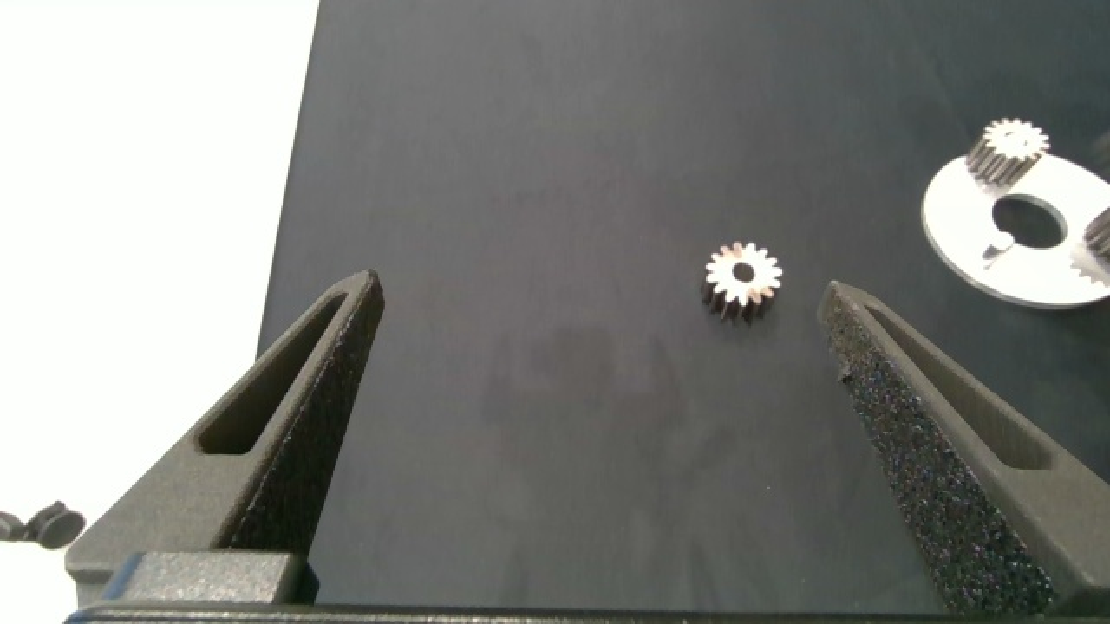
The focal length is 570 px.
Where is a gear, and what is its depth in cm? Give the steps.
Location: (741, 278)
Endpoints: (705, 279), (779, 284)
Apparent span = √((779 - 705)² + (284 - 279)²) = 74 px
Physical span ≈ 4.9 cm
Distance from the camera = focal length · physical span / apparent span = 570 · 4.9 / 74 = 37.7 cm
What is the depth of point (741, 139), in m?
0.485
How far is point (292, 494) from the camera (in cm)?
8.0
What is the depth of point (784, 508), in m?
0.343
